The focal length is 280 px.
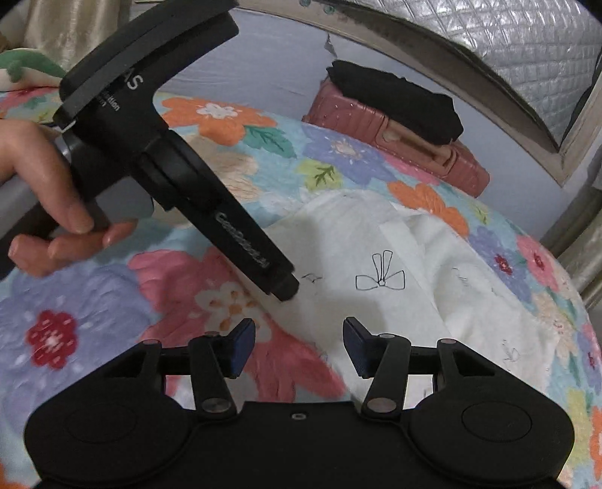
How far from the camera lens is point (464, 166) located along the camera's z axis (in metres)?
0.511

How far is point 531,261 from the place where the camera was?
0.441m

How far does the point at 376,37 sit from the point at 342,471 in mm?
840

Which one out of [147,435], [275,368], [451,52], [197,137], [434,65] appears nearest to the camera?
[147,435]

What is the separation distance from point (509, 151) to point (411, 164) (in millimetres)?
578

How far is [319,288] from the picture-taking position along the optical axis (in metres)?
0.216

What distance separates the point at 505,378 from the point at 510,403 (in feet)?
0.041

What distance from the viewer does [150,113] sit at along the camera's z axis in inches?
3.55

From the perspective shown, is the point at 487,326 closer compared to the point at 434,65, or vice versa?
the point at 487,326

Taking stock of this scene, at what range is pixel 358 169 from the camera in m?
0.384

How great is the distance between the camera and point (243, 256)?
0.140m

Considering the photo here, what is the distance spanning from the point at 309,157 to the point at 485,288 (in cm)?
29.0

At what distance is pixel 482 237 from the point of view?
40.7cm

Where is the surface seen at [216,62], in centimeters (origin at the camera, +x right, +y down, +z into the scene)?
(-23.8, -58.1, 64.5)

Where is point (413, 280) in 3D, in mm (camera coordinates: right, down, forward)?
(93, 15, 213)

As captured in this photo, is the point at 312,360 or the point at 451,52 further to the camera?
the point at 451,52

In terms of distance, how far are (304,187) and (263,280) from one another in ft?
0.637

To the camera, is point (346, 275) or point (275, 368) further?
point (346, 275)

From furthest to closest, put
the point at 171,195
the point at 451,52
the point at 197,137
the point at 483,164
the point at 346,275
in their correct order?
the point at 483,164 > the point at 451,52 > the point at 197,137 > the point at 346,275 > the point at 171,195

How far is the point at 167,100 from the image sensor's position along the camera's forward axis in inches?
15.33

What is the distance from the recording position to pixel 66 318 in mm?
148

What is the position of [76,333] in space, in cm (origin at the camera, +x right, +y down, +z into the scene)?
(-15.3, 5.0, 14.5)

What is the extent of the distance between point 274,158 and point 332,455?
0.351 m
